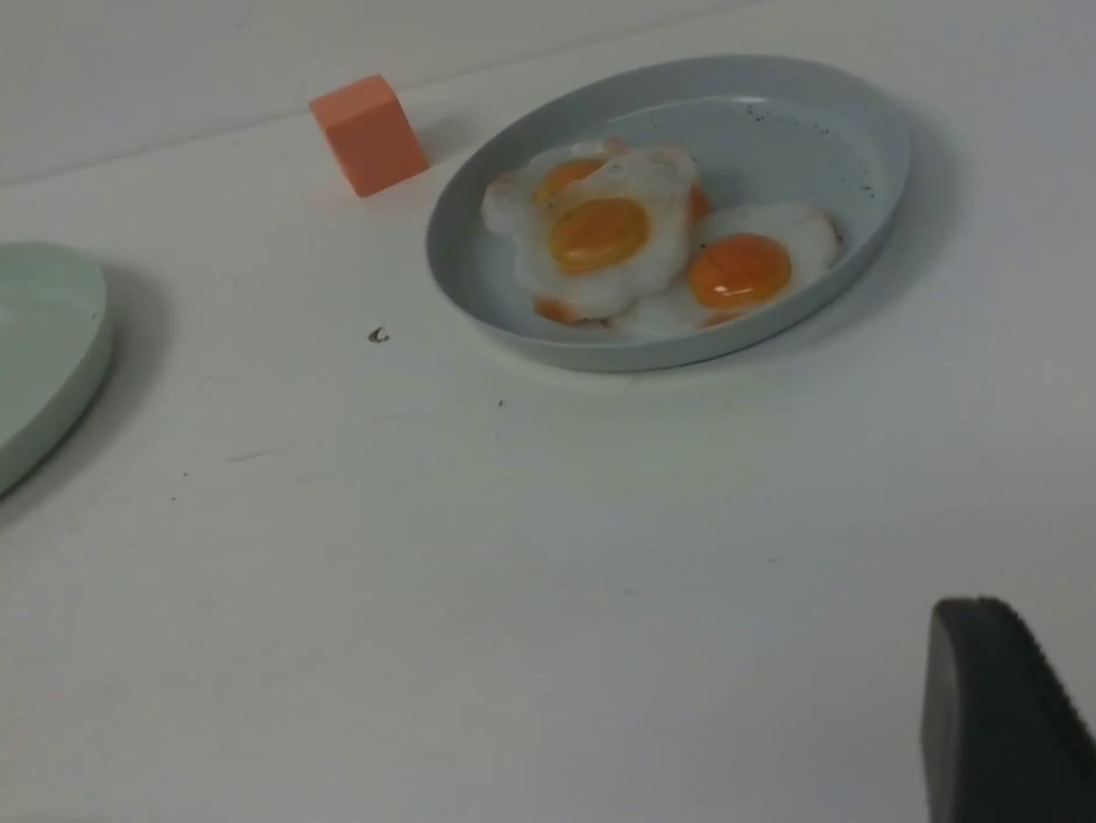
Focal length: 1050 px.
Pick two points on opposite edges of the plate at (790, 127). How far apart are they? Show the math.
True size: about 18.5 cm
Opposite edges: (432, 274), (910, 154)
Apparent size = sqrt((910 - 432)^2 + (274 - 154)^2) = 493 px
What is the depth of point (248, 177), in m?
0.53
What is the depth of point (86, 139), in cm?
56.6
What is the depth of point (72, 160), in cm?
57.4
